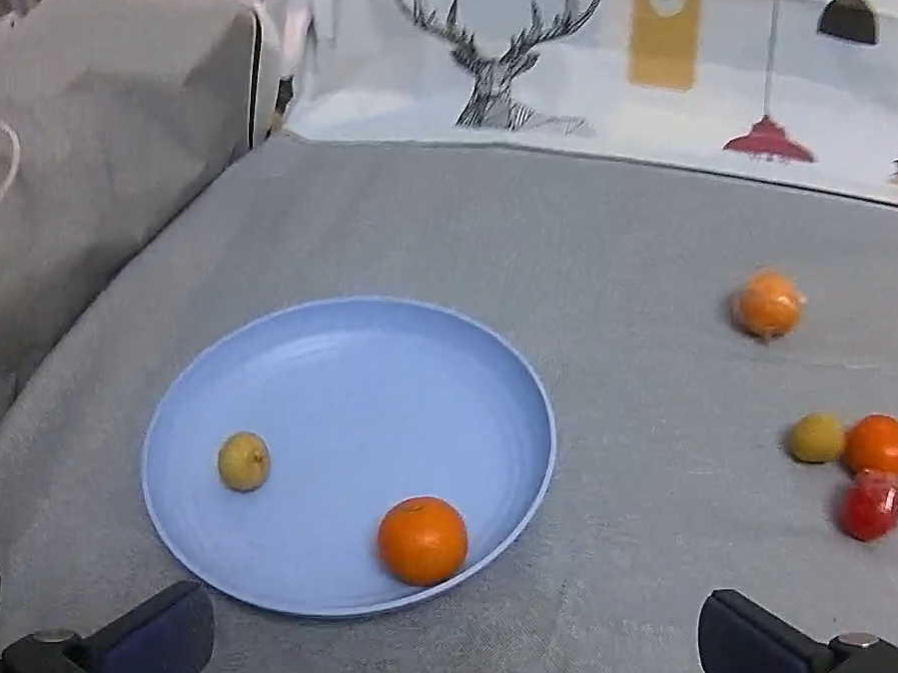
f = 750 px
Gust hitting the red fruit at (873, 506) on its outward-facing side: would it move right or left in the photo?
left

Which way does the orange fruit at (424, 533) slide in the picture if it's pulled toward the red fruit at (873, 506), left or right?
right

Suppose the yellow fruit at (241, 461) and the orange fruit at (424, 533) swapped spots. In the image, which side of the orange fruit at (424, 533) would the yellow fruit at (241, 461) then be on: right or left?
right

